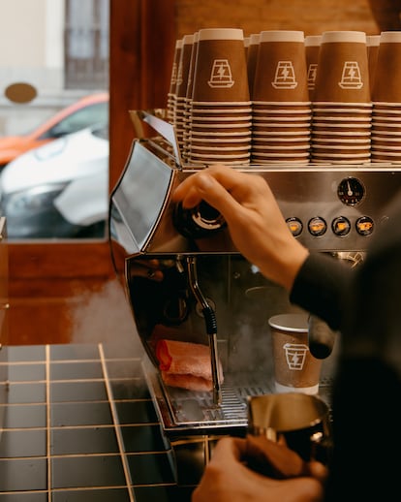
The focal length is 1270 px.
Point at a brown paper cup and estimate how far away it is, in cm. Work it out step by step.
Location: (293, 355)
Edge pixels: (284, 314), (301, 392)
Apparent size = sqrt((301 - 284)^2 + (392 - 314)^2) = 80 px
True size: about 11.1 cm
Distance from the camera = focal length * true size / apparent size = 1270 * 11.1 / 80 = 176.2 cm
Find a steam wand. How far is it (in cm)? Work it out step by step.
Location: (208, 326)
Edge pixels: (193, 258), (220, 403)
Apparent size = sqrt((220 - 193)^2 + (403 - 258)^2) = 147 px
True size: about 20.1 cm
Distance from the camera = focal length * true size / apparent size = 1270 * 20.1 / 147 = 173.7 cm
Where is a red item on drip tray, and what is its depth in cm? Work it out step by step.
Location: (185, 364)
Edge pixels: (156, 348), (221, 382)
Apparent size = sqrt((221 - 156)^2 + (382 - 348)^2) = 73 px
True size: about 10.3 cm
Distance from the camera = focal length * true size / apparent size = 1270 * 10.3 / 73 = 179.2 cm
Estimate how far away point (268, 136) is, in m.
1.737
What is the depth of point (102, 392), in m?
1.999
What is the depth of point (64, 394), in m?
1.992
